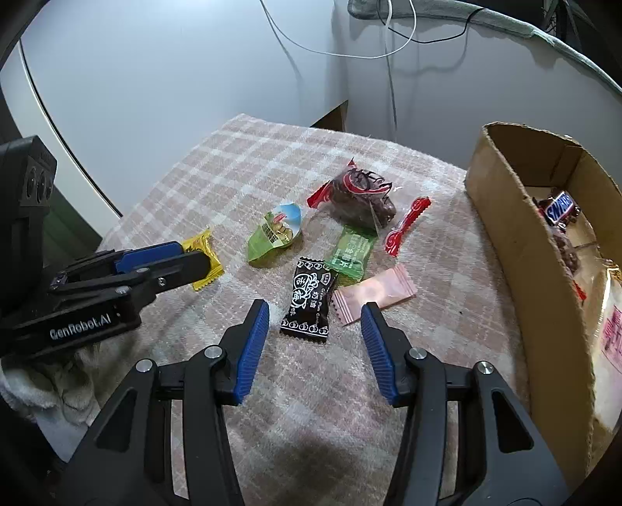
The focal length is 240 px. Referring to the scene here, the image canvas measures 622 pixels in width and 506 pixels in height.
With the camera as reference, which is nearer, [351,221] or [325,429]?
[325,429]

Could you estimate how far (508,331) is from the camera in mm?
105

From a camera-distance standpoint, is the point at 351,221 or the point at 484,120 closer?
the point at 351,221

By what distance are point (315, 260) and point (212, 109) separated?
1.018ft

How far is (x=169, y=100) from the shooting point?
0.242m

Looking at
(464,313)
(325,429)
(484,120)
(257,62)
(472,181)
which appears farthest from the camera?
(484,120)

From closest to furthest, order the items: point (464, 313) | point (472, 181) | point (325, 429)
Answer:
point (325, 429) < point (464, 313) < point (472, 181)

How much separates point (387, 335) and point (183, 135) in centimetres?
35.7

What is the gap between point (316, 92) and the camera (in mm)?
482

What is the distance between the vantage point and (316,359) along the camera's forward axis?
123 mm

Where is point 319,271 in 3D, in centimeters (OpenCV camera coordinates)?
(0.4, 1.5, 14.6)

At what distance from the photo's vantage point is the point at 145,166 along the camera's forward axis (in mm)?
260

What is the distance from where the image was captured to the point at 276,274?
0.160m

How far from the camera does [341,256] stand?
0.493 feet

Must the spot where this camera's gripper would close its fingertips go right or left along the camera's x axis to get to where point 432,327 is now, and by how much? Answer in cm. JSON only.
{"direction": "right", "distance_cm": 6.8}

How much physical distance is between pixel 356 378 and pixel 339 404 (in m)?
0.017

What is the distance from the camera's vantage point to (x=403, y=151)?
0.211 m

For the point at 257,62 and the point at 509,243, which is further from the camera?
the point at 257,62

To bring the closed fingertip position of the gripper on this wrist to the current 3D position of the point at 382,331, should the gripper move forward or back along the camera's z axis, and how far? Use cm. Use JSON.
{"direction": "back", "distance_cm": 3.9}

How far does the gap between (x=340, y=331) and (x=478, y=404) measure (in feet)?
0.295

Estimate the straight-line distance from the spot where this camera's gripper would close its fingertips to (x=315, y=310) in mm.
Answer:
2

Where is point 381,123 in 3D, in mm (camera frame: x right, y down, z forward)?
(196, -348, 599)

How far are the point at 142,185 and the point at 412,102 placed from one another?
0.610m

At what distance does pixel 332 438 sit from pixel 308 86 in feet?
1.898

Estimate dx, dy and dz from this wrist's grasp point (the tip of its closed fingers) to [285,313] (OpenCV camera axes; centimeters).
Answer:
(-1.8, 0.5, 1.3)

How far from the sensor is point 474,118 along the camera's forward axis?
1.356ft

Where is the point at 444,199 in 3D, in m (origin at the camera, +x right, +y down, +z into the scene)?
(0.107, -0.038, 0.171)
